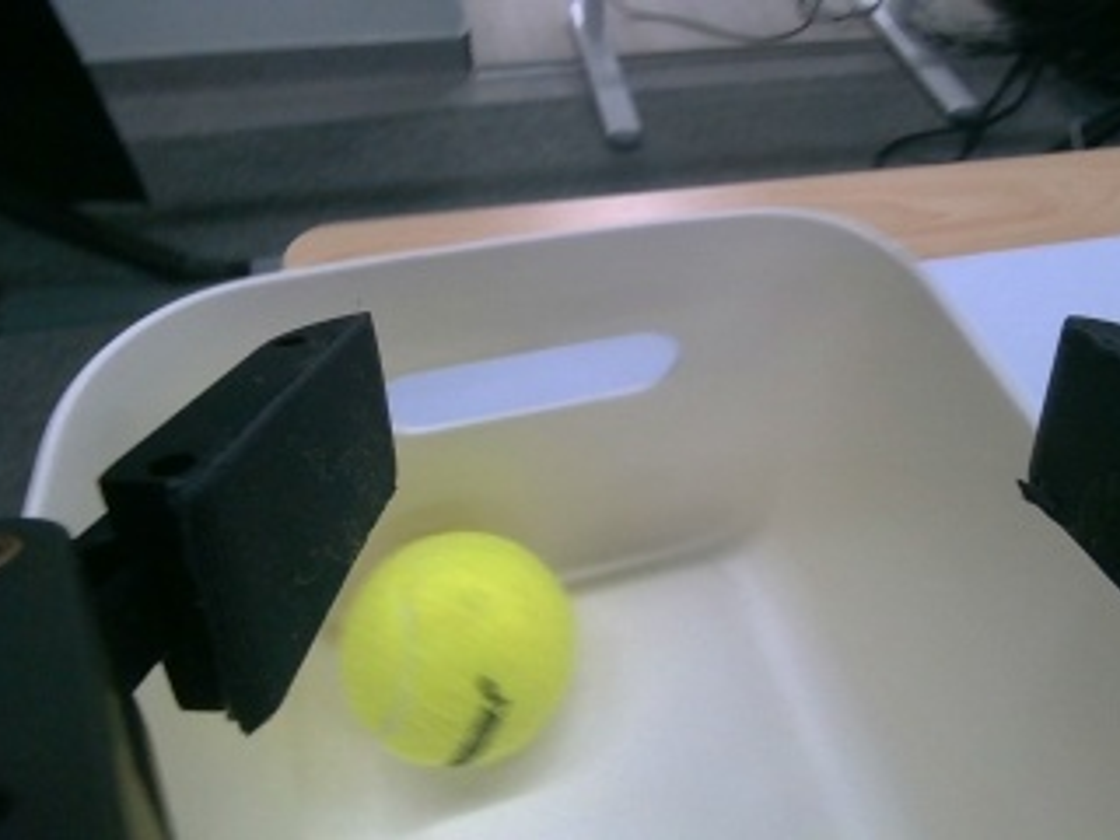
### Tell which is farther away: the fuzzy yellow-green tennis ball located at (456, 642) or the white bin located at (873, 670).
Of the pair the fuzzy yellow-green tennis ball located at (456, 642) and the white bin located at (873, 670), the one farther out is the white bin.

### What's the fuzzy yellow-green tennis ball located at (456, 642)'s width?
From the image, the width of the fuzzy yellow-green tennis ball located at (456, 642) is estimated at 0.062 meters.

